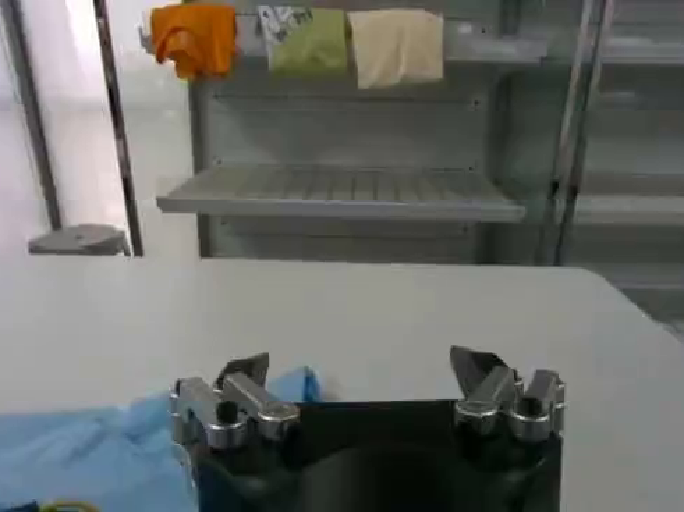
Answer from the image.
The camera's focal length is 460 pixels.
Please report the distance between the lens and pixel (10, 68). Report lengths in feet.
Answer: 5.4
Is it the case that pixel (66, 487) lies farther from the camera than pixel (25, 308)? Write 1 for yes and 0 for no.
Answer: 0
If I'm looking through this camera, how far away is pixel (99, 185) in feet?
Answer: 5.8
